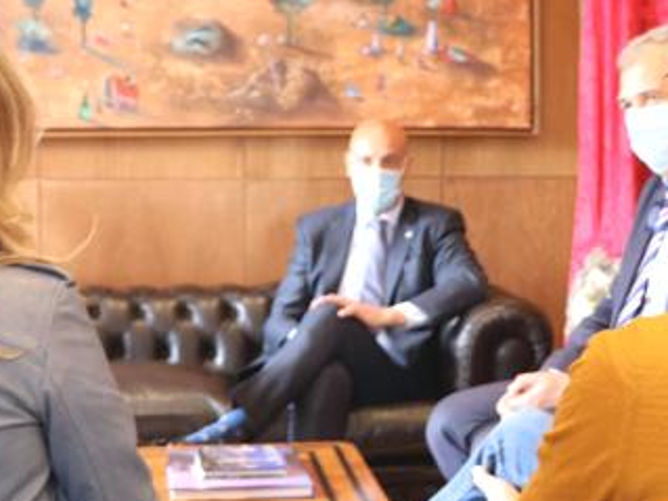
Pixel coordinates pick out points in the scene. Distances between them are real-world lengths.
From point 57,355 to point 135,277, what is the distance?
3619mm

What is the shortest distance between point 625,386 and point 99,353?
612mm

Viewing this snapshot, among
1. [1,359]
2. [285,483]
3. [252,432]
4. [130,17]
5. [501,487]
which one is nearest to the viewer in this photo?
[1,359]

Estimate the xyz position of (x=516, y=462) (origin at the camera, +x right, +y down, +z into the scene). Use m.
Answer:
(0.30, 0.35, 1.98)

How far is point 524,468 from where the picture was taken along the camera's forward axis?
1969mm

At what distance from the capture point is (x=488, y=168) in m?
5.02

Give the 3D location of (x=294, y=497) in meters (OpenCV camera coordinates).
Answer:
(-0.09, 0.55, 2.71)

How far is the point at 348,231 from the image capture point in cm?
440

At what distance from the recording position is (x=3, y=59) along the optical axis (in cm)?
147

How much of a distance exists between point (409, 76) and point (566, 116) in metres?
0.70

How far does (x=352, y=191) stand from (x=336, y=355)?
1.11 m

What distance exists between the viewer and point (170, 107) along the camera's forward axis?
4822 mm

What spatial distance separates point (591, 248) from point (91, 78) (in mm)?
2119

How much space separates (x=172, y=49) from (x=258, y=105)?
410mm

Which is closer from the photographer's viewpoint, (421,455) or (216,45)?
(421,455)

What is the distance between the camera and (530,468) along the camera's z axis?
77.3 inches

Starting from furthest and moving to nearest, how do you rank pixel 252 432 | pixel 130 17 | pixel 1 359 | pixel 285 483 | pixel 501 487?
1. pixel 130 17
2. pixel 252 432
3. pixel 285 483
4. pixel 501 487
5. pixel 1 359

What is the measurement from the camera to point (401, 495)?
3969 mm

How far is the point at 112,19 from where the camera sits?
478 centimetres

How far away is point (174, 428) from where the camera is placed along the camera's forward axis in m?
3.86

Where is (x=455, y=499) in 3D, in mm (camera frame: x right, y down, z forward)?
(185, 377, 1818)

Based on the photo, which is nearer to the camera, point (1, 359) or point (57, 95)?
point (1, 359)
